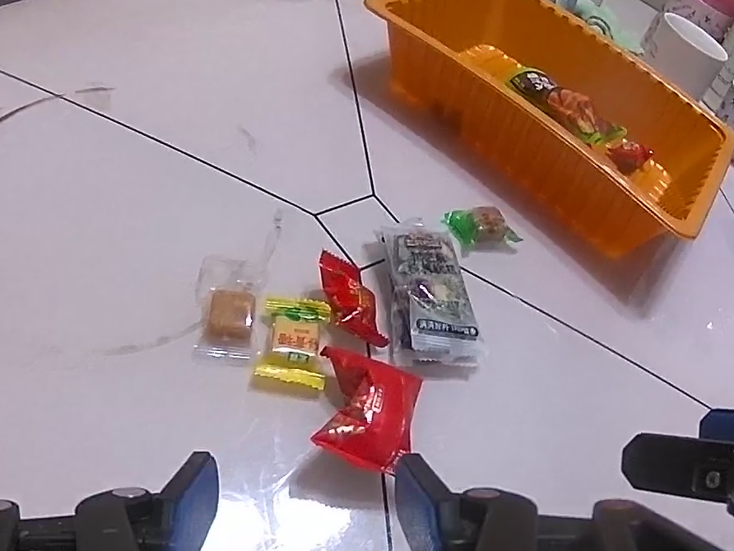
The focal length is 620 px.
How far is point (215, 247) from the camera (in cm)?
32.8
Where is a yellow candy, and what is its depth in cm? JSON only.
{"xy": [293, 343], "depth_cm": 28.6}
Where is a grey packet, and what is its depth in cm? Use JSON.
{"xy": [433, 298], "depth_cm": 30.3}
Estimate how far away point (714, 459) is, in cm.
15.5
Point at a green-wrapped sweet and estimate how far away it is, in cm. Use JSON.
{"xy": [478, 226], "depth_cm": 35.3}
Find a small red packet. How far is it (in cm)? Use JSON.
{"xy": [350, 306], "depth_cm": 29.6}
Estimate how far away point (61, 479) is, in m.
0.242
